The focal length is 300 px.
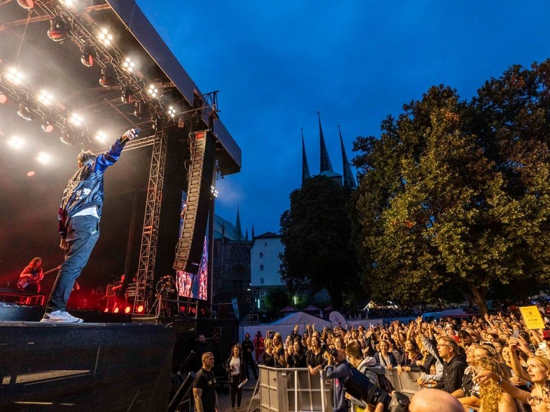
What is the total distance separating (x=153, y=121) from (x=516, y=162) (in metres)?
17.2

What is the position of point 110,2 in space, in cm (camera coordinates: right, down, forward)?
(-481, -596, 873)

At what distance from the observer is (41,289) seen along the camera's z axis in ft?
38.8

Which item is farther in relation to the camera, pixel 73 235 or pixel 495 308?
pixel 495 308

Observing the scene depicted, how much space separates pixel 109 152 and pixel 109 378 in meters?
2.78

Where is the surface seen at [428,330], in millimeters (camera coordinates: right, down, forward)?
(4385, 3576, 8907)

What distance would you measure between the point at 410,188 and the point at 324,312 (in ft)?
60.9

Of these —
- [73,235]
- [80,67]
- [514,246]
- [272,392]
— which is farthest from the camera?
[514,246]

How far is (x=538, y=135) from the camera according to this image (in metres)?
16.0

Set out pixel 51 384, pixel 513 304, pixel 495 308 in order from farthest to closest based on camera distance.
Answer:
pixel 495 308
pixel 513 304
pixel 51 384

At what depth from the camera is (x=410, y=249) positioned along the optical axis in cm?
1464

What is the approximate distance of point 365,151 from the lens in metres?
20.8

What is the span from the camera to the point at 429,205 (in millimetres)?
15037

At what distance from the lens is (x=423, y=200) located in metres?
14.8

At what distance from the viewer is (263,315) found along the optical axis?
35.8 meters

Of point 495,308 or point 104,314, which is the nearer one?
point 104,314

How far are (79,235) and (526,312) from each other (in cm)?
1086

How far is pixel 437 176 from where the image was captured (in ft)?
47.9

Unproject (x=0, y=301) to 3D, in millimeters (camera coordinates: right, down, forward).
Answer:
(-8243, 2883, 8840)

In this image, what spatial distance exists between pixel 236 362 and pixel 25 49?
41.9 ft

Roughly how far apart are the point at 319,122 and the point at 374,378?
197 feet

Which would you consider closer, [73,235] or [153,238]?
[73,235]

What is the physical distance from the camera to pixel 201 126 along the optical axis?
1417 centimetres
